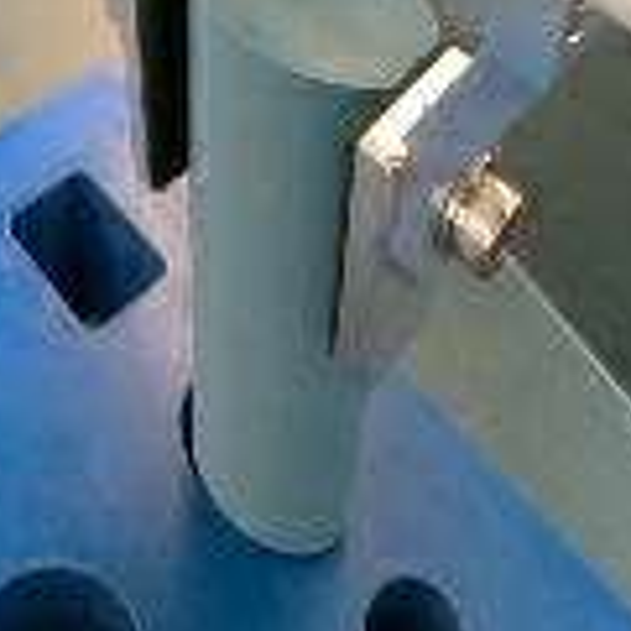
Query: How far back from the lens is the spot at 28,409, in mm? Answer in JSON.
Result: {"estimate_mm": 202}
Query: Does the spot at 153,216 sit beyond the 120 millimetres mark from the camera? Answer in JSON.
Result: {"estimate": true}
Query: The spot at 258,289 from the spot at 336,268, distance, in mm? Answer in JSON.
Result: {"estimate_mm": 15}
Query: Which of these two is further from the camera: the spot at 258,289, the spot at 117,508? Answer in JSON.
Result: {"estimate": "spot at 117,508"}
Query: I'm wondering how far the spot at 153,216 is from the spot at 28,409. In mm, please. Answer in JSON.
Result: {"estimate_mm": 62}
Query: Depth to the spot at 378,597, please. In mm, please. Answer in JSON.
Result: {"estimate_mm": 193}
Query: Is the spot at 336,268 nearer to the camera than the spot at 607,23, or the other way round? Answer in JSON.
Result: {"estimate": "spot at 336,268"}
